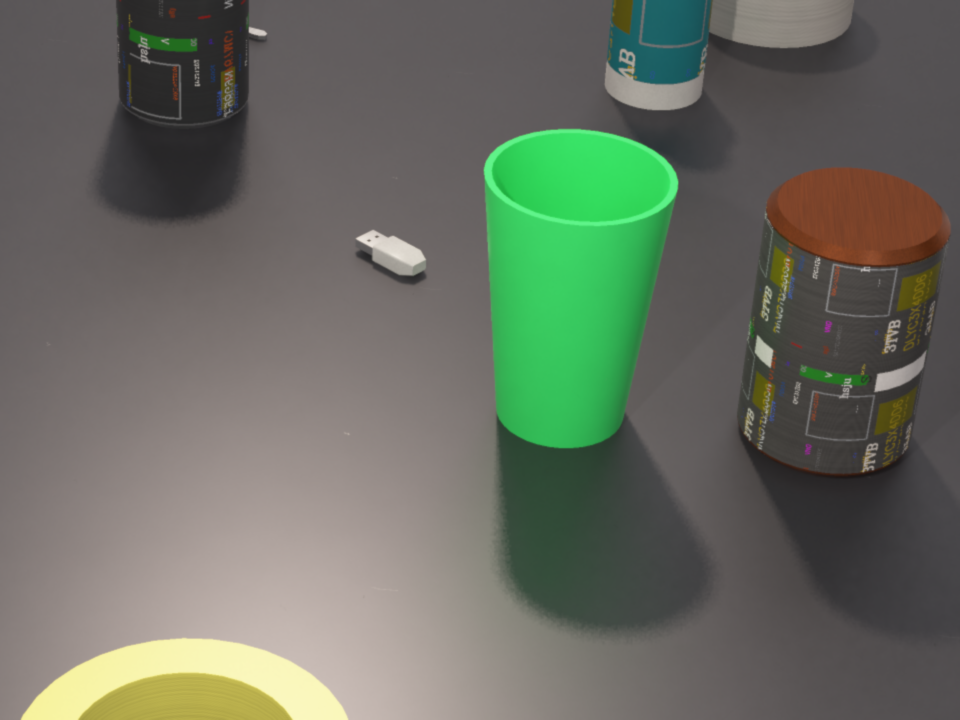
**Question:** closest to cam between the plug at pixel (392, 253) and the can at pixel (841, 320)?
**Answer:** can

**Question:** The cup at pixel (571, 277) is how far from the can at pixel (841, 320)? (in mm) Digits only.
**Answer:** 108

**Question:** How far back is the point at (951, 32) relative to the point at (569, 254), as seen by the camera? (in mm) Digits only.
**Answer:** 417

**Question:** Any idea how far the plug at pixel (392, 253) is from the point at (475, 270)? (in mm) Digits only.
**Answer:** 40

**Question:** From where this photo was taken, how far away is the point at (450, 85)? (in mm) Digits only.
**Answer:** 1272

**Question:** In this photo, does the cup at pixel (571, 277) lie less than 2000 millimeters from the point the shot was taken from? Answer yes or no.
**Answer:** Yes

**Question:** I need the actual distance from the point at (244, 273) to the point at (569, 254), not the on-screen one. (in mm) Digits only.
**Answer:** 217

